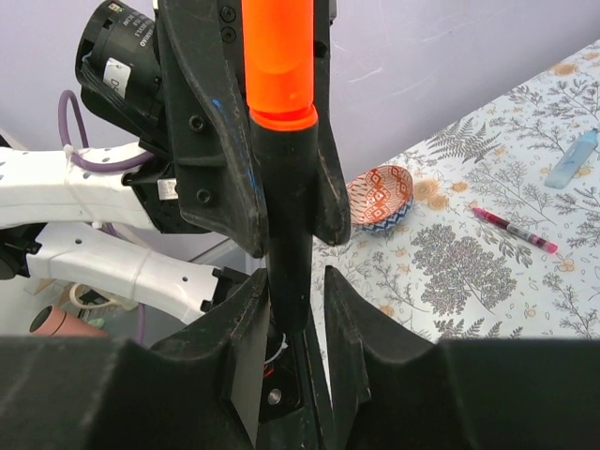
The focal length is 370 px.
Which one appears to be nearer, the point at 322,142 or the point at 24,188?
the point at 322,142

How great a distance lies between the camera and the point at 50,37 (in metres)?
0.513

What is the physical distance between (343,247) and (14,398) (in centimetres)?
56.2

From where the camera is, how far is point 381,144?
693 millimetres

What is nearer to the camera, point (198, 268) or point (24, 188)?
point (24, 188)

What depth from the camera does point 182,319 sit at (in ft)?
1.415

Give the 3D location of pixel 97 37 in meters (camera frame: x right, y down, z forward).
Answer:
(-0.113, -0.107, 0.202)

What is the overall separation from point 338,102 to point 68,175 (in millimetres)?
456

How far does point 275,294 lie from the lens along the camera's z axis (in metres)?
0.119

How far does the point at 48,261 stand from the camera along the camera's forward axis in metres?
0.380

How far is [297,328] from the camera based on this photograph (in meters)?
0.128

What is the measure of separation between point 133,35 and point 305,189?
0.180 m

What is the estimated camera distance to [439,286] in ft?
1.489

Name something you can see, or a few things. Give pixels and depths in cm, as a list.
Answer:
- red-patterned bowl [380,197]: 58.6 cm

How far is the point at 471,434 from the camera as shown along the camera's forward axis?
0.098 ft

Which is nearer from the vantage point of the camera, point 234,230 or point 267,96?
point 267,96

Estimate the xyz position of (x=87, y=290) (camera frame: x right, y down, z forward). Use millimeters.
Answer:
(-463, 133, 794)

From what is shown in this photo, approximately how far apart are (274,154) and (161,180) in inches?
7.82
